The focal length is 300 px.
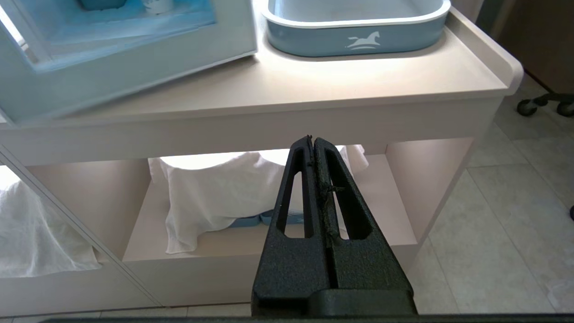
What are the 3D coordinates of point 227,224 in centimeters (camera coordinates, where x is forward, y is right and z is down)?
(83.6, -16.6, 17.8)

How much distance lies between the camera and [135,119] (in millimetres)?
454

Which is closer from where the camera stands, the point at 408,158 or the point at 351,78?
the point at 351,78

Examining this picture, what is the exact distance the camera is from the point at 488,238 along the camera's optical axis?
1232 mm

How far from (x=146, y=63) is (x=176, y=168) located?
0.312 m

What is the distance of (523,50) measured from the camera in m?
2.011

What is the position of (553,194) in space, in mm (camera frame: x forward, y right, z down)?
(1360, 1228, 152)

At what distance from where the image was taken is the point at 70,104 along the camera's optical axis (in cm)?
44.3

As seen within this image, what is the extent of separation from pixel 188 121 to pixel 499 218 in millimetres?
1395

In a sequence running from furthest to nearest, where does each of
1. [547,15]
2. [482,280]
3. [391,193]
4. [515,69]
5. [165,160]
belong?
[547,15] → [482,280] → [391,193] → [165,160] → [515,69]

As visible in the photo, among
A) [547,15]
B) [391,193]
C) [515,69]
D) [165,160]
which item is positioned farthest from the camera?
[547,15]

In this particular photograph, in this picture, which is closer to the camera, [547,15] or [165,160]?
[165,160]

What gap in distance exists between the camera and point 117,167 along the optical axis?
0.821 m

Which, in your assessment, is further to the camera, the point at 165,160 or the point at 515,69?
the point at 165,160

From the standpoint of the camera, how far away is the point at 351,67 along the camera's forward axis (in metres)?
0.507

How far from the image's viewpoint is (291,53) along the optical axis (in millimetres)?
545

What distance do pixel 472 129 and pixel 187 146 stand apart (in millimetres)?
487

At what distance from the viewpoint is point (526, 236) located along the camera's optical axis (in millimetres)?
1235

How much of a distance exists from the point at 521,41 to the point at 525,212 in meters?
1.370

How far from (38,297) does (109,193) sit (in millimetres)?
536

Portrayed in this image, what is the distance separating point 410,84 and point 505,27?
2325 millimetres

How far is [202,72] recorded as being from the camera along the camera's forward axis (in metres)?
0.518

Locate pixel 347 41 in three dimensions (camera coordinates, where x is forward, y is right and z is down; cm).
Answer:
(51.3, 10.3, -20.6)
